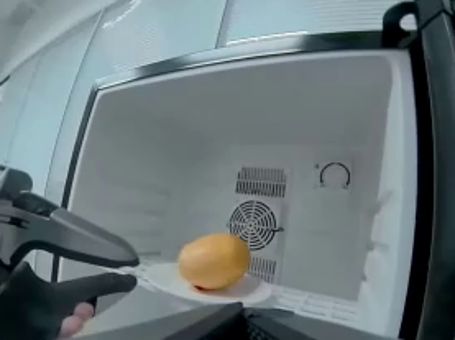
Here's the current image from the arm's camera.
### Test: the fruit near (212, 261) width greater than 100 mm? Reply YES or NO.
NO

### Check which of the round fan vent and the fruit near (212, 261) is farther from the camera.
the round fan vent

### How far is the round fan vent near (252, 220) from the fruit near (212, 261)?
154 mm

